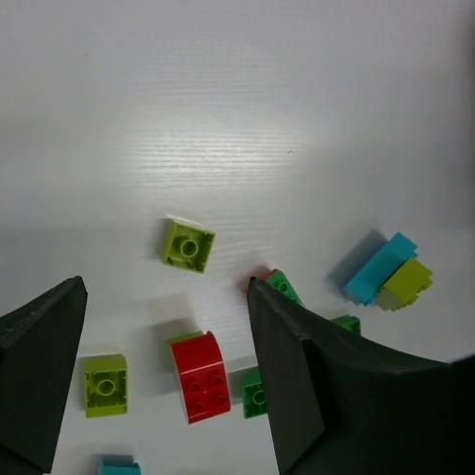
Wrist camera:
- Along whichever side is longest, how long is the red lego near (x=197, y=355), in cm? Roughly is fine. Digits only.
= 6
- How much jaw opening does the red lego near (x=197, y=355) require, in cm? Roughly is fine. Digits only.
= 3
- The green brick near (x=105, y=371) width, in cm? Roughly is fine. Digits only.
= 3
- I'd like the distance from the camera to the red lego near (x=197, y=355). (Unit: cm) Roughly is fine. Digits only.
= 27
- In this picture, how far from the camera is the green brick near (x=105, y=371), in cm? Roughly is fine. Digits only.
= 28
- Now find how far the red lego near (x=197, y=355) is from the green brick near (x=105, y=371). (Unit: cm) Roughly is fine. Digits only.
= 7
